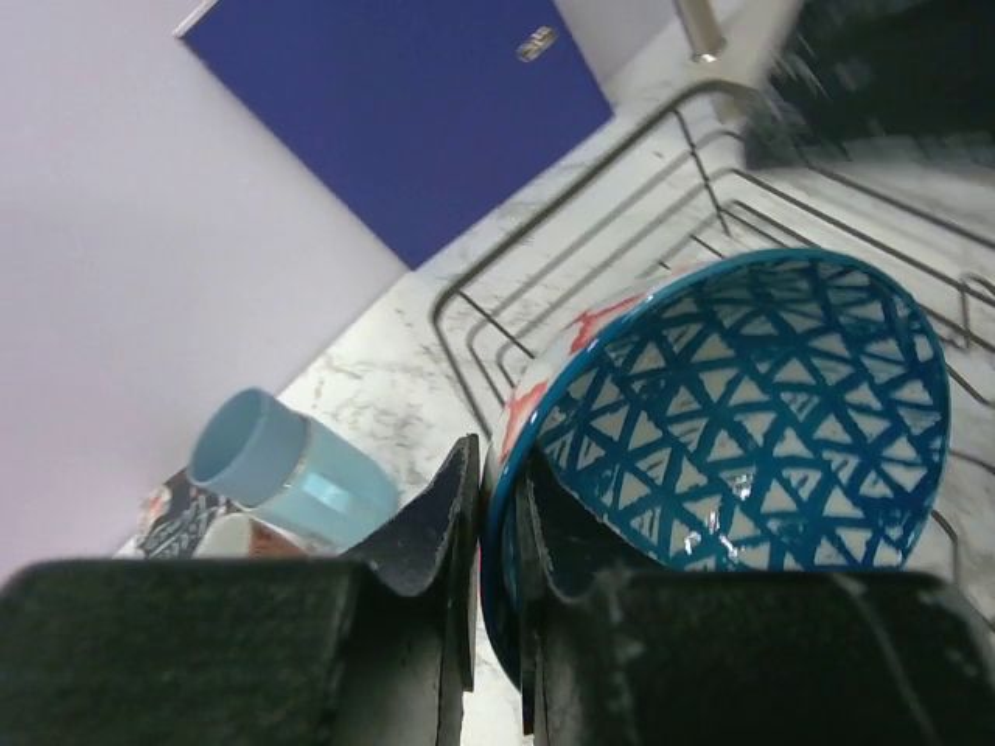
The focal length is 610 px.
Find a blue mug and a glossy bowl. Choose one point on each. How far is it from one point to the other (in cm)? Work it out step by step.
Blue mug: at (265, 454), depth: about 40.7 cm
Glossy bowl: at (743, 412), depth: about 16.9 cm
Offset in the image plane: about 23.2 cm
Depth offset = 40.7 - 16.9 = 23.8 cm
Straight-line distance = sqrt(offset in the image plane^2 + depth offset^2) = sqrt(23.2^2 + 23.8^2) = 33.2 cm
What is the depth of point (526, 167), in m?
0.662
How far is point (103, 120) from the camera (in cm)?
52.4
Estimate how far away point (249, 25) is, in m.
0.506
